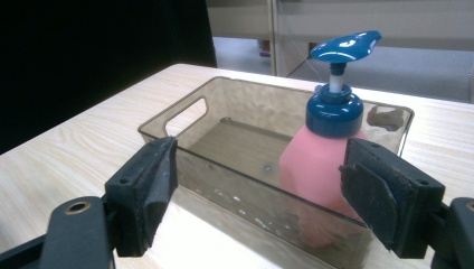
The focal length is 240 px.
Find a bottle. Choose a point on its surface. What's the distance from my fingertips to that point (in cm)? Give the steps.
Where the fingertips would meet: pixel (255, 148), depth: about 11.2 cm
Bottle: pixel (311, 159), depth: about 17.2 cm
Forward = object depth - fingertip depth = 17.2 - 11.2 = 6.0 cm
Right of the fingertips: about 4.4 cm
Down from the fingertips: about 1.1 cm
Distance = sqrt(forward^2 + right^2 + down^2) = sqrt(6.0^2 + 4.4^2 + 1.1^2) = 7.5 cm
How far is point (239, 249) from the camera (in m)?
0.233
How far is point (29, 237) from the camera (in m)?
0.283
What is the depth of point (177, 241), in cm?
24.9
